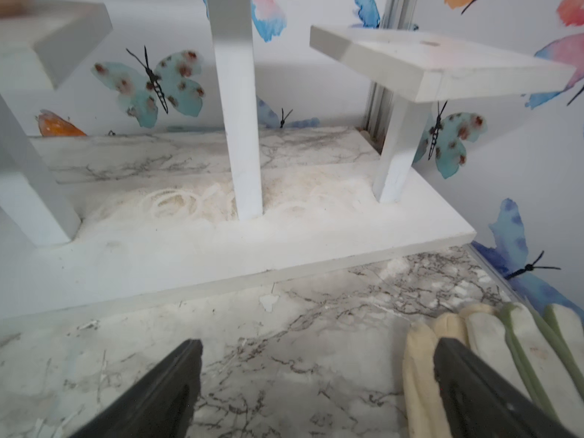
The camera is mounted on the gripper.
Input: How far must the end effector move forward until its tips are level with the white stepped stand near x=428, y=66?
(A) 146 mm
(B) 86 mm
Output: B
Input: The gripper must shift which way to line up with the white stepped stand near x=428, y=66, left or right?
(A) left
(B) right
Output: B
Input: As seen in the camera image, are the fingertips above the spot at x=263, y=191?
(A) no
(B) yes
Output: A
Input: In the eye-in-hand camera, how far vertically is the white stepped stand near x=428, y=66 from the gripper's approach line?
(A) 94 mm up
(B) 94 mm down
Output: A
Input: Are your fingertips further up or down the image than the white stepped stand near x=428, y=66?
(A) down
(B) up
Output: A
